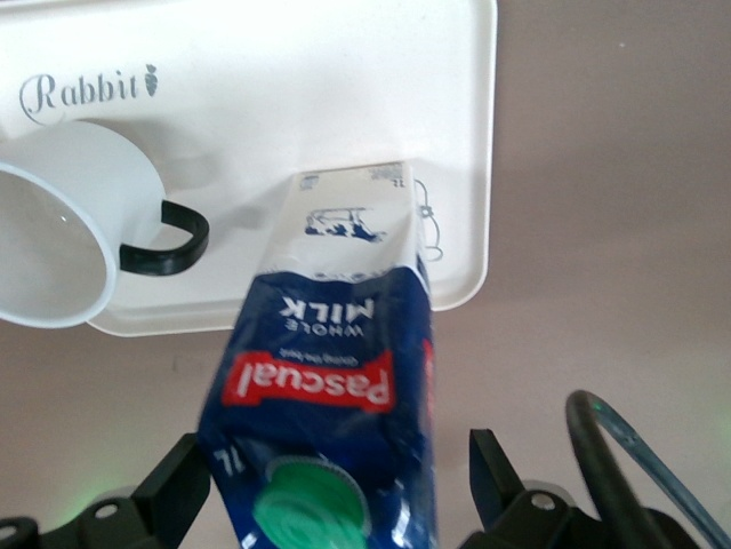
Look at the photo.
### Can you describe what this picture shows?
A gripper's black jaws are on either side of a blue and white Pascual milk carton, with a white mug and a white tray marked "Rabbit" beyond it.

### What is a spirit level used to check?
It checks whether a surface is level or upright.

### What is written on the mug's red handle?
The mug's handle is black, not red, and no writing is visible on it.

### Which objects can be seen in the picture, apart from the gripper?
Milk carton, white mug, white tray, dark cable

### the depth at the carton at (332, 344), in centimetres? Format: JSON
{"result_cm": 15.3}

